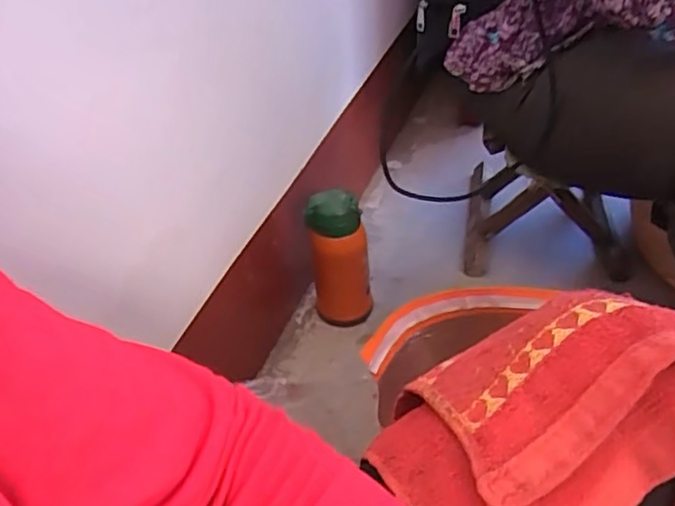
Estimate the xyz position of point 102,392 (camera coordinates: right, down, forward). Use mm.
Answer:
(-87, 52, 246)

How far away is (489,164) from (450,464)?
902 millimetres

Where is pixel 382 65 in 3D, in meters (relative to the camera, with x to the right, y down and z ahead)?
(0.074, -0.307, 1.085)

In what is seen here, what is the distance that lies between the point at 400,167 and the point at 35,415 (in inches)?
43.22

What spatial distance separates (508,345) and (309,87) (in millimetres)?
786

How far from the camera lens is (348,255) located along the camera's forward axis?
2.869 feet

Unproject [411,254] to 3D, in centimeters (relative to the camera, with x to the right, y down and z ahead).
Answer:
(11.6, 0.2, 104.1)

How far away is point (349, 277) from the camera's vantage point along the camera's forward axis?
3.081 feet

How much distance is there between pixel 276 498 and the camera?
27.7 cm

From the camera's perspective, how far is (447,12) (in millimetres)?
796

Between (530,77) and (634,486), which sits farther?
(530,77)

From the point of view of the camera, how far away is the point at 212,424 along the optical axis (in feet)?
0.94

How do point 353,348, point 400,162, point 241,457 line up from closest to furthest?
point 241,457
point 353,348
point 400,162

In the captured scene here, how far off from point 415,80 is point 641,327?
0.61 metres

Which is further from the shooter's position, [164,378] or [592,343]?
[592,343]

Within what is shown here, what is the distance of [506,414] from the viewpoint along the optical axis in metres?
0.33

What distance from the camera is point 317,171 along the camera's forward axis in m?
1.18

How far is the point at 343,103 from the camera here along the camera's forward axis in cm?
107.5

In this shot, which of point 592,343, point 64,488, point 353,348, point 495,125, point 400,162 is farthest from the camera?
point 400,162

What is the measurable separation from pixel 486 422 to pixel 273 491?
115mm

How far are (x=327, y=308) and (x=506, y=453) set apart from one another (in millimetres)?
667

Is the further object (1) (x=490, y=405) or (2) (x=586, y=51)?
(2) (x=586, y=51)

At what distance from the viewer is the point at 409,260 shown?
1.03 meters
